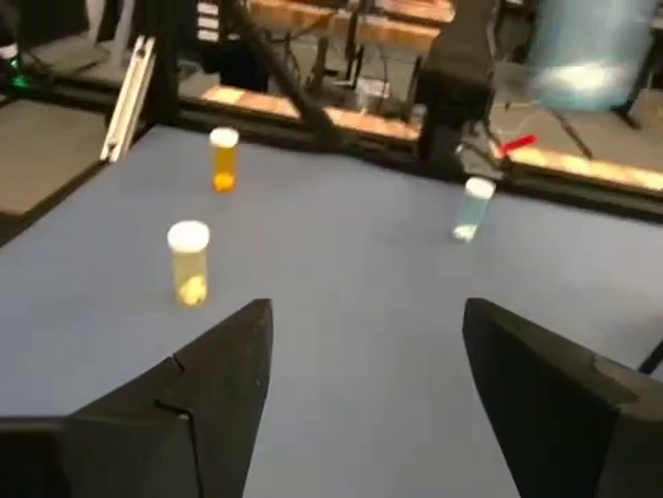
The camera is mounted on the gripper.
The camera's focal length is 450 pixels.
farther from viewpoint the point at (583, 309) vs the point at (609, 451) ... The point at (583, 309).
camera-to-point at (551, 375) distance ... 2.8 inches.
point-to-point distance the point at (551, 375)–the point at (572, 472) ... 0.6 inches.
